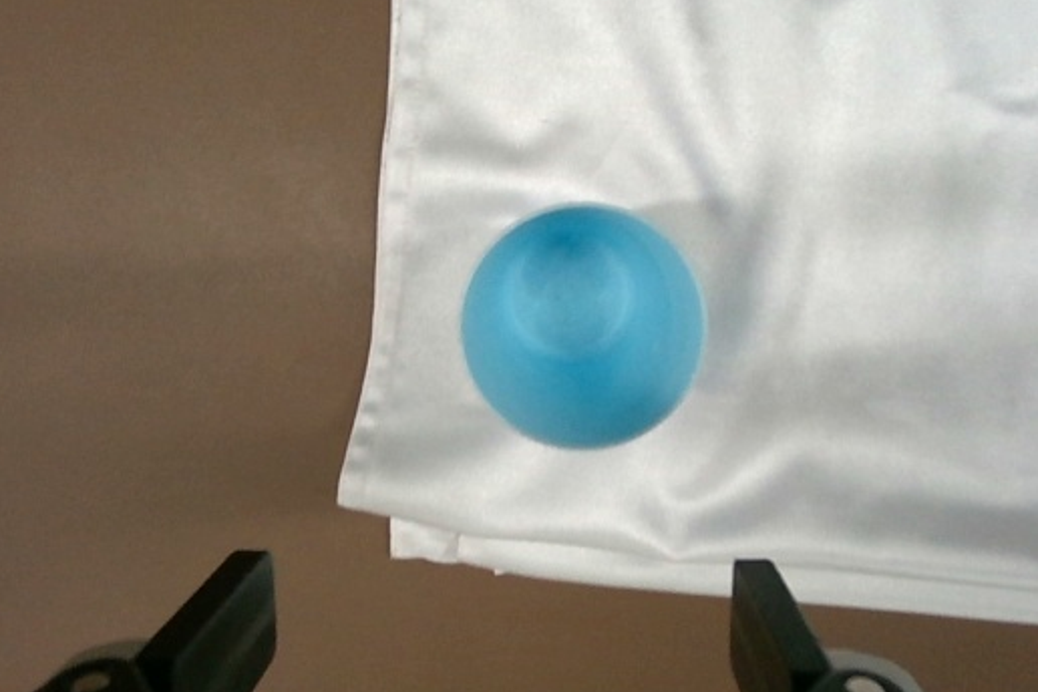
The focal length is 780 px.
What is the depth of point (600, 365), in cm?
23.3
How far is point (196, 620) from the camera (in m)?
0.12
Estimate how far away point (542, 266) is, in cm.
23.6
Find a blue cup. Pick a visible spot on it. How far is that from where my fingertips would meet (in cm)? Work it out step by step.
Where the fingertips would meet: pixel (504, 593), depth ≈ 16.4 cm
Blue cup: pixel (584, 308), depth ≈ 23.2 cm
Ahead = object depth − fingertip depth = 23.2 − 16.4 = 6.8 cm
Right of the fingertips ≈ 2.0 cm
Down from the fingertips ≈ -5.9 cm
Distance = √(ahead² + right² + down²) = √(6.8² + 2.0² + (-5.9)²) = 9.2 cm
